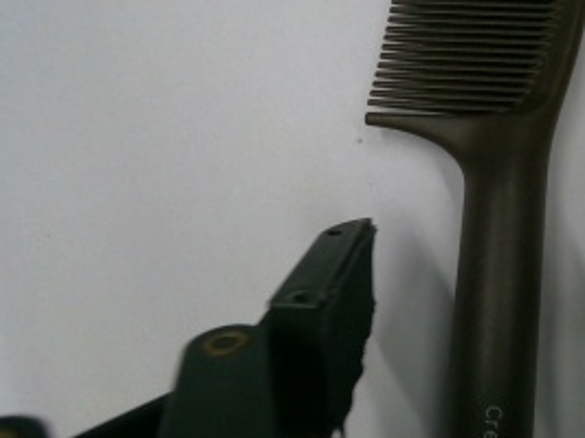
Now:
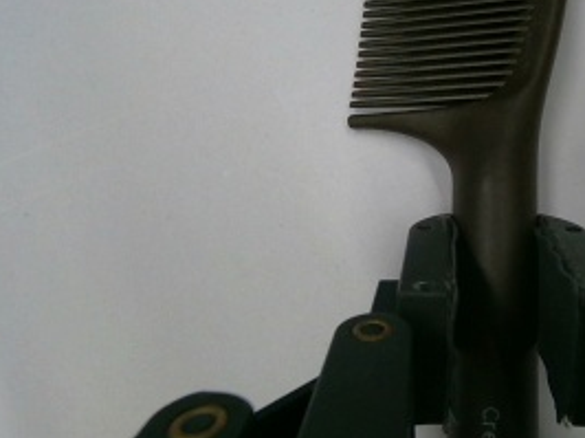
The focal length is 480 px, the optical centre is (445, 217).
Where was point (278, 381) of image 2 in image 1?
hidden
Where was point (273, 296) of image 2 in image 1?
hidden
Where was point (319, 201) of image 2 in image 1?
[335, 203]
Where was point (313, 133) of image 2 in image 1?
[328, 139]
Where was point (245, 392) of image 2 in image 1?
hidden
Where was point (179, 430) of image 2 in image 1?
on the gripper
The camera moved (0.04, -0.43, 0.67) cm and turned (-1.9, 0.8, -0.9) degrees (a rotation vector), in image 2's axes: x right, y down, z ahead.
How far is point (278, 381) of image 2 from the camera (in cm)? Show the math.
Match in image 1: hidden, so can't triangulate
Estimated depth ≈ 10.9 cm
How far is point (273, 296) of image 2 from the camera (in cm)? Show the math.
Match in image 1: hidden, so can't triangulate
Estimated depth ≈ 11.2 cm
